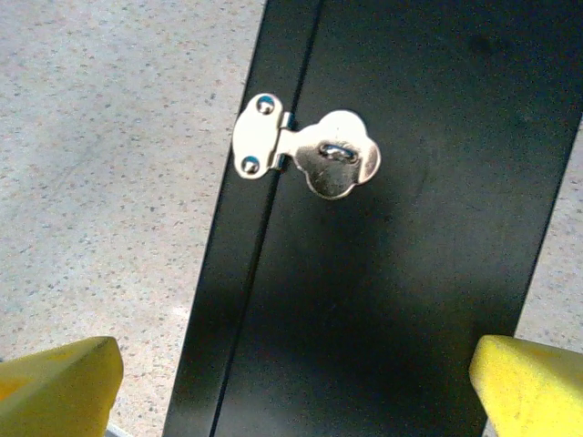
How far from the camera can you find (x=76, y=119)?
0.31 metres

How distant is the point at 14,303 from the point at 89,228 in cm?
10.7

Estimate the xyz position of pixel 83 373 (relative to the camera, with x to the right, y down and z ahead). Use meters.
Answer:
(-0.046, 0.034, 0.078)

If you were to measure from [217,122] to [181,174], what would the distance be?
5.1cm

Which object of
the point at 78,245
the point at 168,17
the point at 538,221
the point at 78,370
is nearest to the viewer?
the point at 78,370

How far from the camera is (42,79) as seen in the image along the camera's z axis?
31.2 cm

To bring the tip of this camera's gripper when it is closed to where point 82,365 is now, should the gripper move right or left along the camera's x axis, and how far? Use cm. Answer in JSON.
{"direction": "left", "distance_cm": 4.8}

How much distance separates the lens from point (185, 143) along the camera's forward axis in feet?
0.95

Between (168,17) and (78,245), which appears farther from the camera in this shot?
(78,245)

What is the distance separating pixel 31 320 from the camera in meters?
0.32

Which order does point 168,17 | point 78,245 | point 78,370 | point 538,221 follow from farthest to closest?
point 78,245 → point 168,17 → point 538,221 → point 78,370

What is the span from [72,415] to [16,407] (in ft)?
0.05

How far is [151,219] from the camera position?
298 millimetres

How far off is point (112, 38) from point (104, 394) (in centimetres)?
30.9

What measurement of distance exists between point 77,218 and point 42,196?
0.136ft

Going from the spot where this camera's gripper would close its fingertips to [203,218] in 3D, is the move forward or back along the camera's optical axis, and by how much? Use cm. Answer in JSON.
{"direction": "forward", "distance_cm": 19.7}

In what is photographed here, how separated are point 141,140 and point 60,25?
12.8 cm

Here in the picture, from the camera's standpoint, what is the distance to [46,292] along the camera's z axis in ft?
1.05

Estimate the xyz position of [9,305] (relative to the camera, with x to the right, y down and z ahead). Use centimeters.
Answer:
(-26.2, 7.7, 32.7)

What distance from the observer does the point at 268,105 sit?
0.335 feet

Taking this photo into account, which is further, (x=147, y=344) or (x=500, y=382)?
(x=147, y=344)

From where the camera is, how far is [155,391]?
303 mm

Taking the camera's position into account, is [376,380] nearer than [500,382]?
No

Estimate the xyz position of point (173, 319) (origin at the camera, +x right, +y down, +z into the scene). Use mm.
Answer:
(-100, 81, 298)

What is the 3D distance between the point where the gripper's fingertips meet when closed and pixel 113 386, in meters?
0.05

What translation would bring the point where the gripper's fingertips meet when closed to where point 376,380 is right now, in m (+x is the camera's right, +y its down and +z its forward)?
(0.023, 0.012, 0.012)

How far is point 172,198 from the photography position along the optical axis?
294 millimetres
